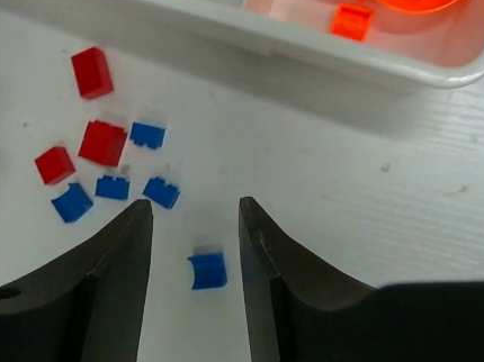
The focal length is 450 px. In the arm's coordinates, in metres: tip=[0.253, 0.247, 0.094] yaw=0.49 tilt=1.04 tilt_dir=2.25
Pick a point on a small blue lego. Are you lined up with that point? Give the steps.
Small blue lego: pixel (159, 191)
Spot straight below the gripper: (245, 208)
Offset right in the image: about -0.043 m
Offset up in the image: about 0.009 m
Image right, in the arm's axes = (cos(yaw), sin(yaw)) = (cos(0.49), sin(0.49)) = (0.882, 0.471)
Image up, in the arm's axes = (-sin(yaw), cos(yaw)) = (-0.471, 0.882)
Move = offset right * image right + offset up * image up = -0.043 * (0.882, 0.471) + 0.009 * (-0.471, 0.882) = (-0.042, -0.012) m
New position = tip + move = (0.253, 0.247) + (-0.042, -0.012) = (0.211, 0.235) m
Distance to move = sqrt((-0.042)^2 + (-0.012)^2) = 0.044 m
Lined up (within 0.02 m)? 0.044 >= 0.02, so no
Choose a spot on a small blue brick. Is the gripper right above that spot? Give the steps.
Small blue brick: pixel (109, 187)
Spot straight below the gripper: (245, 208)
Offset right in the image: about -0.071 m
Offset up in the image: about 0.012 m
Image right, in the arm's axes = (cos(yaw), sin(yaw)) = (cos(0.49), sin(0.49)) = (0.882, 0.471)
Image up, in the arm's axes = (-sin(yaw), cos(yaw)) = (-0.471, 0.882)
Move = offset right * image right + offset up * image up = -0.071 * (0.882, 0.471) + 0.012 * (-0.471, 0.882) = (-0.068, -0.023) m
New position = tip + move = (0.253, 0.247) + (-0.068, -0.023) = (0.185, 0.224) m
Distance to move = sqrt((-0.068)^2 + (-0.023)^2) = 0.072 m
Lined up (within 0.02 m)? 0.072 >= 0.02, so no
